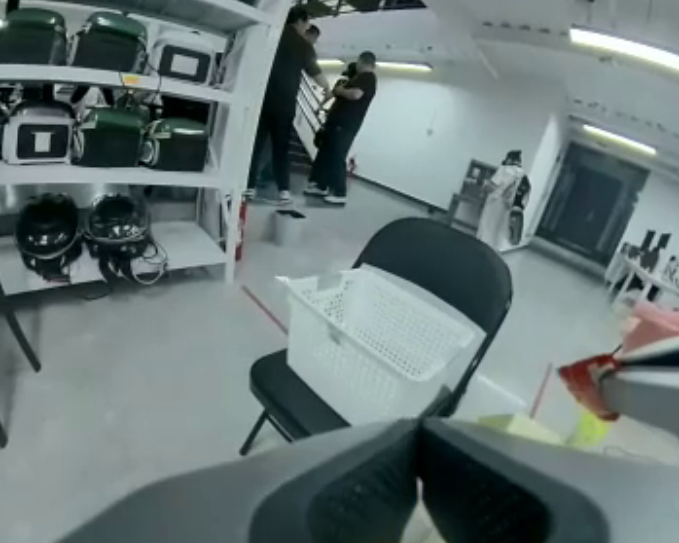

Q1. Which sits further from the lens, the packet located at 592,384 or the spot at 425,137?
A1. the spot at 425,137

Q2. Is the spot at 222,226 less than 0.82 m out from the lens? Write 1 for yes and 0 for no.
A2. 0

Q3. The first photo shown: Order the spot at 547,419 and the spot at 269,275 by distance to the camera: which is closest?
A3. the spot at 547,419

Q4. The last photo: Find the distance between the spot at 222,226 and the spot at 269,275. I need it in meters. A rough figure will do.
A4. 0.4 m

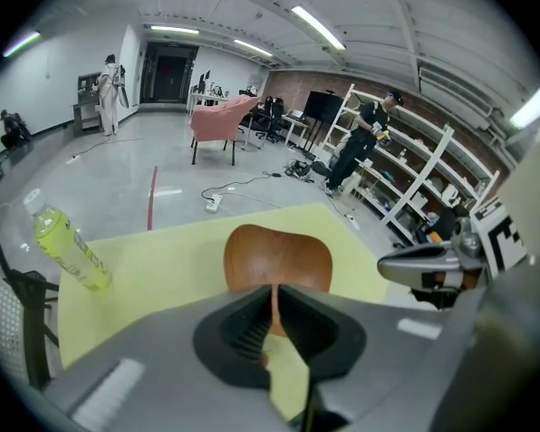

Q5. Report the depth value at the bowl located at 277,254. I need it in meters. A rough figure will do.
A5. 0.3 m

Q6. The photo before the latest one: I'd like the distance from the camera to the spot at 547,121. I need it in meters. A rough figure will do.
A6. 3.2 m

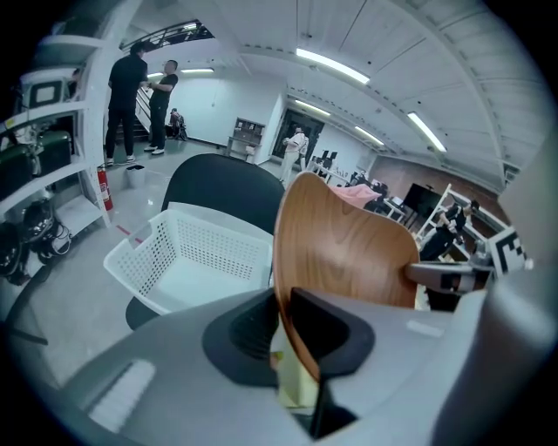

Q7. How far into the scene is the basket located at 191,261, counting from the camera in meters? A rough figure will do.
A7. 0.4 m

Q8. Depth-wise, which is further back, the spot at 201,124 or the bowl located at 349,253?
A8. the spot at 201,124

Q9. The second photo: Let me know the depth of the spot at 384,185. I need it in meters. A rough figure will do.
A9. 2.2 m

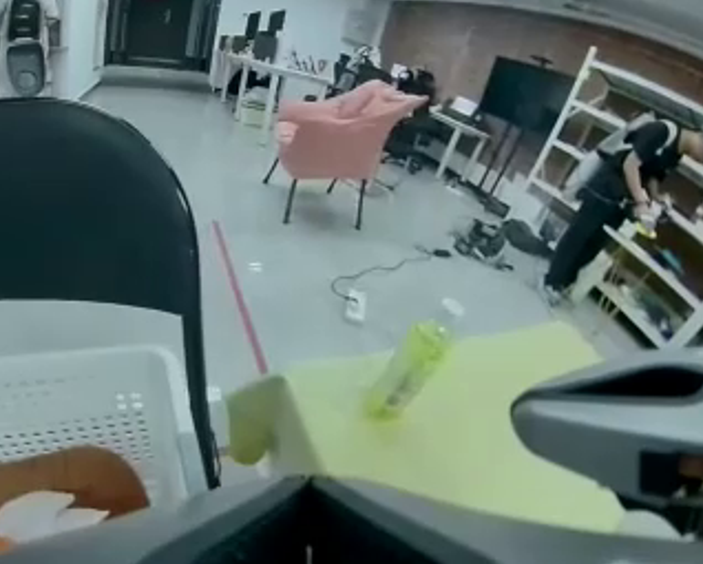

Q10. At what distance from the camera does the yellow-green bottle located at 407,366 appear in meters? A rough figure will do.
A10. 0.4 m

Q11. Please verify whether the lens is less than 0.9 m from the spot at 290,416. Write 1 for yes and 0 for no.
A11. 1

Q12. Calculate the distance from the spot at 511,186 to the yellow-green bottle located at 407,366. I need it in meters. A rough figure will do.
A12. 4.1 m

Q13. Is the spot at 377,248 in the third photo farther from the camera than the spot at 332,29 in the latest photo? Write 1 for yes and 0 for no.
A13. 0

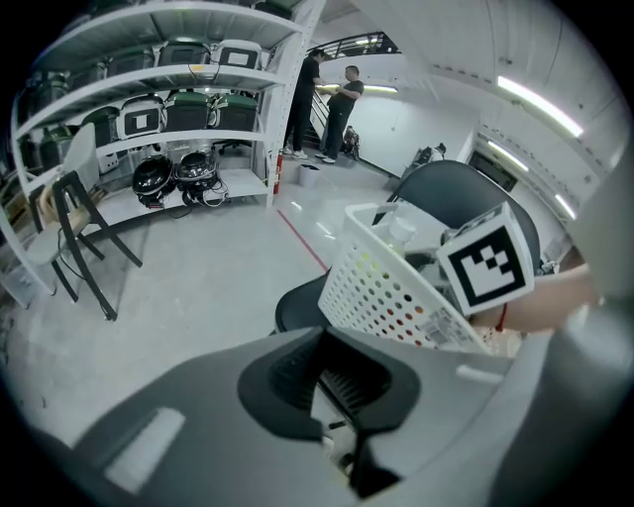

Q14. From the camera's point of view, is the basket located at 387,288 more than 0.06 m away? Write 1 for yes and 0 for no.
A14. 1

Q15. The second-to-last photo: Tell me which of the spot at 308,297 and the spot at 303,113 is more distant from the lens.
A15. the spot at 303,113

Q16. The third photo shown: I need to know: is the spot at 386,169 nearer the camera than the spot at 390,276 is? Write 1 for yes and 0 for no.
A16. 0

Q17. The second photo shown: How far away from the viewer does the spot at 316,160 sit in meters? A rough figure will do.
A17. 2.9 m

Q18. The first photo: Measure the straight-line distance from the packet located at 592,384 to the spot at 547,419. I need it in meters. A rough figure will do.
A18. 1.5 m

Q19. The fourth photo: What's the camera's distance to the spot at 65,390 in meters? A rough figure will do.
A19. 0.2 m

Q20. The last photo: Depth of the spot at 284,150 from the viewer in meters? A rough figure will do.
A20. 1.9 m

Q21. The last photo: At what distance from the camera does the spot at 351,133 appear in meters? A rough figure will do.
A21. 3.7 m

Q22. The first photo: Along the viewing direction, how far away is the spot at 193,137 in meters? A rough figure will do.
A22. 1.3 m

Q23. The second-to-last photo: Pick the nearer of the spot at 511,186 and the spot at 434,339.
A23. the spot at 434,339

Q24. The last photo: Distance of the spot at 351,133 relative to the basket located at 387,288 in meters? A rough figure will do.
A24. 5.1 m

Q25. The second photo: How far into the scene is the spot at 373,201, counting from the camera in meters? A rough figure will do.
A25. 2.1 m

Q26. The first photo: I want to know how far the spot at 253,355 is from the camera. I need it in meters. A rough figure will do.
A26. 1.3 m

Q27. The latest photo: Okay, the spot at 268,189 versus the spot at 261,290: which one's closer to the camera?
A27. the spot at 261,290

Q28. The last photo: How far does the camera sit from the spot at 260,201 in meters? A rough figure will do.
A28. 1.3 m

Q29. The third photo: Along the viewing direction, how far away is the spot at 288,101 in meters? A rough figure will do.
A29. 4.0 m

